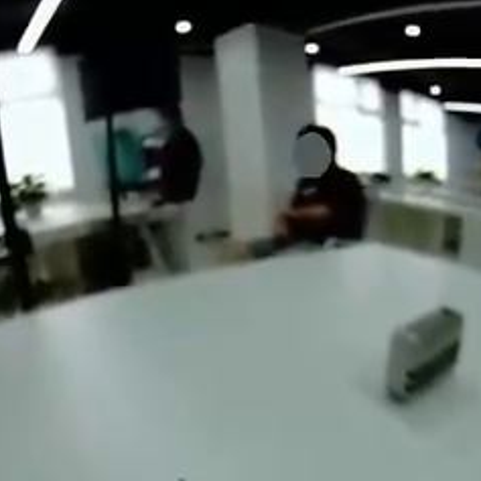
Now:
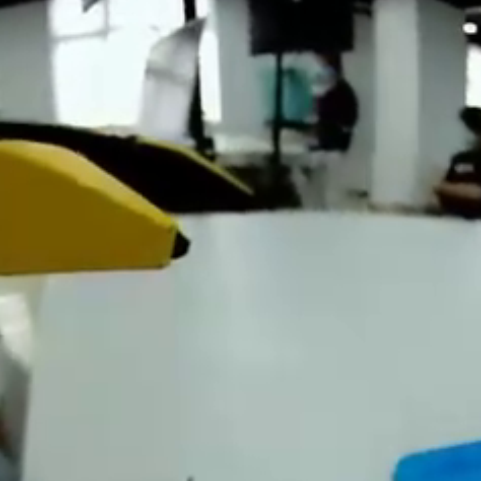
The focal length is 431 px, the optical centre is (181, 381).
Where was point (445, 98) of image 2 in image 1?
[290, 124]
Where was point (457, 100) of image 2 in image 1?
[301, 123]
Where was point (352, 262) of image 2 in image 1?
[140, 342]
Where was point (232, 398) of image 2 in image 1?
out of view
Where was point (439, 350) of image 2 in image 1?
[202, 427]
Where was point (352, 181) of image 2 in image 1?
[206, 224]
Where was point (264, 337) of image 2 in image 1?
[25, 453]
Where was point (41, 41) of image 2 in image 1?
out of view
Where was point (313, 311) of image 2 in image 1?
[80, 412]
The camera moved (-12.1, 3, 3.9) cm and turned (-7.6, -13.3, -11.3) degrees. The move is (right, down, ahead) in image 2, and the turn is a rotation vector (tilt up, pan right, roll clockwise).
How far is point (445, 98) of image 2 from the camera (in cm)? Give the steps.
In image 1: (290, 124)
Lens distortion: too large to triangulate
Estimated depth ≈ 261.6 cm
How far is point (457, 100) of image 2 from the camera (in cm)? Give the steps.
In image 1: (301, 123)
Lens distortion: too large to triangulate
Estimated depth ≈ 262.8 cm
